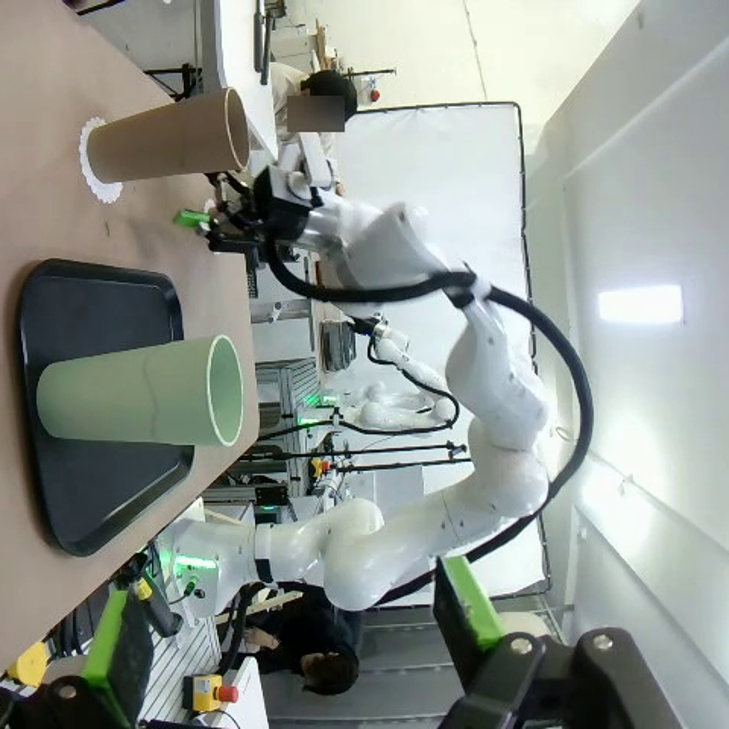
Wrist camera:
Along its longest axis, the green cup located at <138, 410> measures 18cm.
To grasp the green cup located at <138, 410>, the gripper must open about 7cm.
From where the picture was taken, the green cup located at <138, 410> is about 40cm away.
